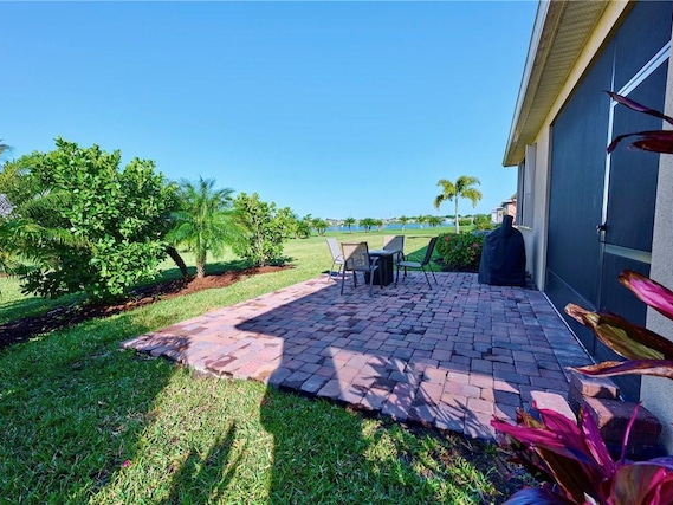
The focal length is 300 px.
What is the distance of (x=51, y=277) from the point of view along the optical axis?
14.5 feet

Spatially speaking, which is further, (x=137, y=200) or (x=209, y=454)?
(x=137, y=200)

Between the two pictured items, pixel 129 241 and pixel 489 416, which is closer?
pixel 489 416

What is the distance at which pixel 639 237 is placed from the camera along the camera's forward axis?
1.88m

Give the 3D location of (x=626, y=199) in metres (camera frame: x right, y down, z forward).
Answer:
(1.96, -0.36, 2.07)

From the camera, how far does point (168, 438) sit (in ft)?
6.19

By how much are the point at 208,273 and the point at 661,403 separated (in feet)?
29.6

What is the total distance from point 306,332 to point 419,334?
1.28 metres

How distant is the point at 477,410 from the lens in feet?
6.51

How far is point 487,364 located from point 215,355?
253cm

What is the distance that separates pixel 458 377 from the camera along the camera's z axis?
241 cm

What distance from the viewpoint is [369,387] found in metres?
2.31

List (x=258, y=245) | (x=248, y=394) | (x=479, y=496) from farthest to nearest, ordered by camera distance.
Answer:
(x=258, y=245)
(x=248, y=394)
(x=479, y=496)

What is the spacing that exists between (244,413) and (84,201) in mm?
4294

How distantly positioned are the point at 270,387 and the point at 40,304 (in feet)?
20.5

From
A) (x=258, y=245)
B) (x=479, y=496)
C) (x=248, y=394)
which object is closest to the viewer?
(x=479, y=496)

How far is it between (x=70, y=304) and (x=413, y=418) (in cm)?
623

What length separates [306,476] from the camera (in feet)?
5.16

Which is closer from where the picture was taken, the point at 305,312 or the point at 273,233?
the point at 305,312

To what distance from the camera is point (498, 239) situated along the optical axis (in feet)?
18.2

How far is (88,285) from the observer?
4.58 meters

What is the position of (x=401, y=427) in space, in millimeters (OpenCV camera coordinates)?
(406, 1104, 1898)

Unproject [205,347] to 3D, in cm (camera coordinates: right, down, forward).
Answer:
(-141, 102, 319)
